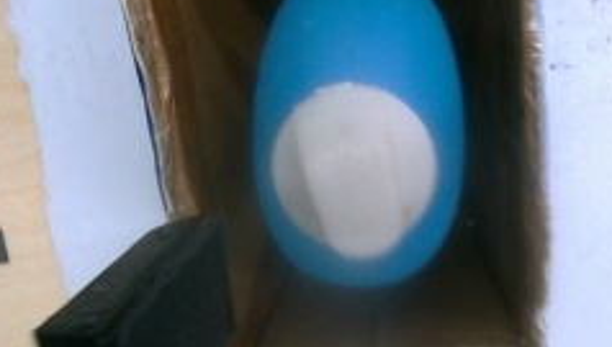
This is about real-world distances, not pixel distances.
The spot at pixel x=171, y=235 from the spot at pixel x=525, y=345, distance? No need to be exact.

Best guess: 10 centimetres.

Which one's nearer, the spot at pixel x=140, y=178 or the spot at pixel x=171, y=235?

I'd say the spot at pixel x=171, y=235.

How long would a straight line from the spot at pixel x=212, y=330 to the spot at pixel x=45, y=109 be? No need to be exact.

The distance is about 25 centimetres.

